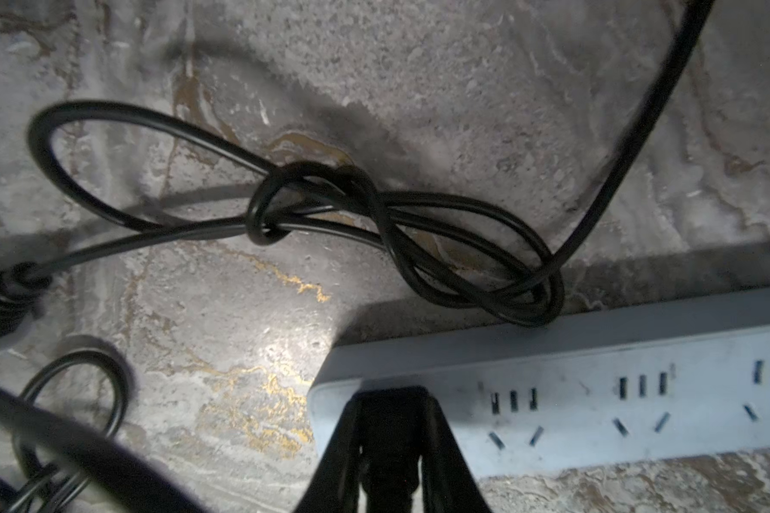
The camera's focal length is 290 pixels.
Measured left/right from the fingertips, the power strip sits 86 mm right.
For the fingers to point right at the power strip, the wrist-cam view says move up.
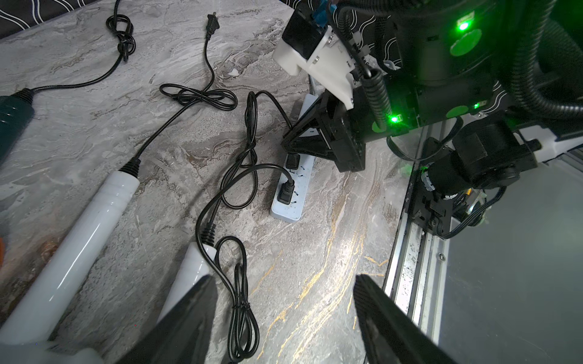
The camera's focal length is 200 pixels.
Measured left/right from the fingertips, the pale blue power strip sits 2 mm right.
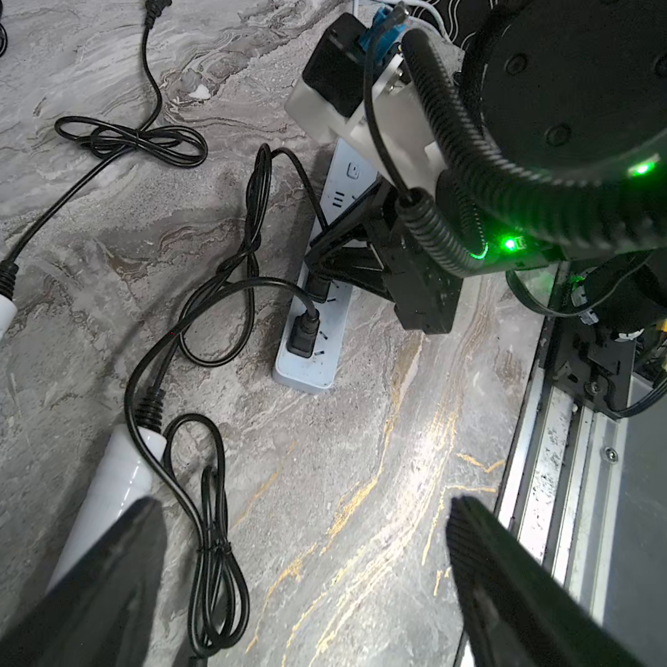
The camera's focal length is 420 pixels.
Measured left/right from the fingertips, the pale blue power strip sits 1 mm left.
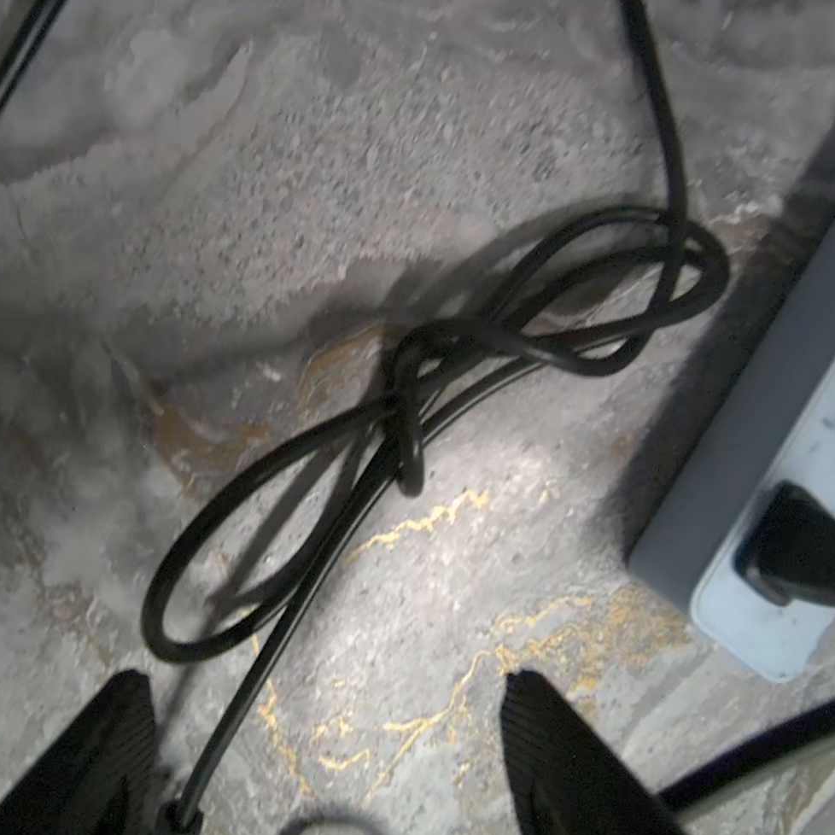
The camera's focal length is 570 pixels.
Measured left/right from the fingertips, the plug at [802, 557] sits 114 mm right.
